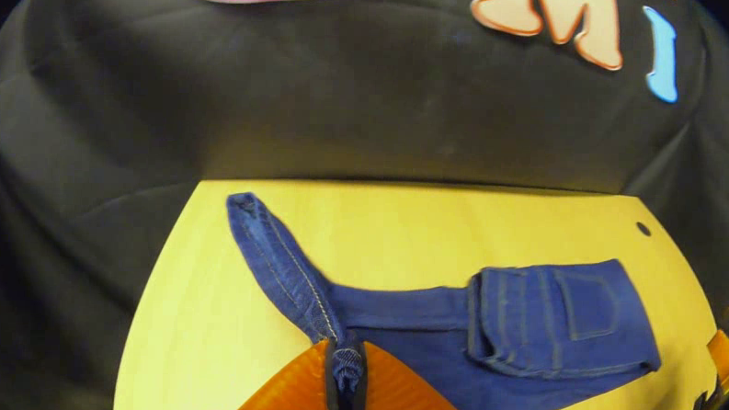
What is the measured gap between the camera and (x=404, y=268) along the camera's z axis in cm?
37.4

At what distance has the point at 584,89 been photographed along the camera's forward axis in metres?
0.364

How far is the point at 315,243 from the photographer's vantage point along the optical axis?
397 mm

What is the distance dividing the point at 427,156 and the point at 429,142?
33 millimetres

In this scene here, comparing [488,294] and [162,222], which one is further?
[162,222]

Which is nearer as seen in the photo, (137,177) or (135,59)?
(135,59)

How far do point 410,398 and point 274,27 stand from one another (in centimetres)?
39.4

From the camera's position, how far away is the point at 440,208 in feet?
1.579

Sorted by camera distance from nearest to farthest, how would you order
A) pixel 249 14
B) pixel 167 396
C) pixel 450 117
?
pixel 167 396, pixel 249 14, pixel 450 117

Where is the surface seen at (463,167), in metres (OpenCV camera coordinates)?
(0.174, -0.076, 0.493)

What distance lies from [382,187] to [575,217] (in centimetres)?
40.5

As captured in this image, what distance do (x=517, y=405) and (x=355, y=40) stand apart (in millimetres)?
485

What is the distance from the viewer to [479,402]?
0.668 ft

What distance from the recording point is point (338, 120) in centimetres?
40.0

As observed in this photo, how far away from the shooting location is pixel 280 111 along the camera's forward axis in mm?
378

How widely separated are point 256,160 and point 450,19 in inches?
14.50

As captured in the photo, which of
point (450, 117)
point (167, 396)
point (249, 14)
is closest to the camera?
point (167, 396)

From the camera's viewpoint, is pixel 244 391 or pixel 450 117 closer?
pixel 244 391

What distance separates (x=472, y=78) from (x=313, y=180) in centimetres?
31.9

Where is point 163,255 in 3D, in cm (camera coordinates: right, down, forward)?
(-28.8, 7.7, 34.5)

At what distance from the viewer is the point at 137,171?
15.97 inches

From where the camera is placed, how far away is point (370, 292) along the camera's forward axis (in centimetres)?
32.7

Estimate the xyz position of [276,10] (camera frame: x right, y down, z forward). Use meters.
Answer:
(-0.097, -0.259, 0.260)
